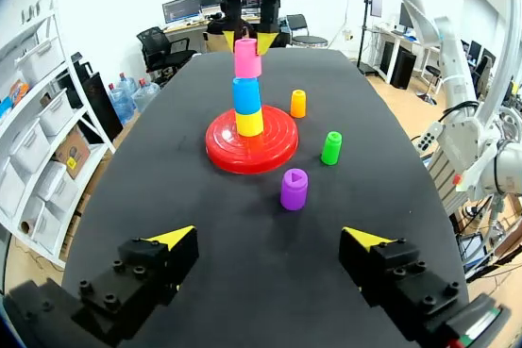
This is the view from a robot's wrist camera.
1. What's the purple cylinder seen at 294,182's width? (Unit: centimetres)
approximately 3.2 cm
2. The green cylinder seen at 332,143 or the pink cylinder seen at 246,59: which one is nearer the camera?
the pink cylinder
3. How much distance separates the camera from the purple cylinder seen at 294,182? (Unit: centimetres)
approximately 24.0 cm
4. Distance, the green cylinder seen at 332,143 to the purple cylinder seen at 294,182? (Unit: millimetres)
approximately 100 mm
